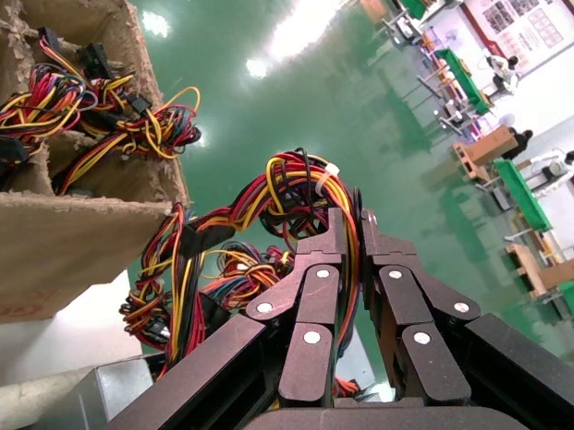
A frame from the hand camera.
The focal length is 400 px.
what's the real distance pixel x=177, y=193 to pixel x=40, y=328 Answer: My estimate is 0.28 m.
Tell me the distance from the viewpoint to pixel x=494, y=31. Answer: Roughly 6.23 m from the viewpoint.
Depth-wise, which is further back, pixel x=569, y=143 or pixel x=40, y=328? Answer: Pixel x=569, y=143 lies farther out.
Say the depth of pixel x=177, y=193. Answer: I'd say 0.37 m.
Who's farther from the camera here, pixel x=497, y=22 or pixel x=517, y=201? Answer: The farther one is pixel x=497, y=22.
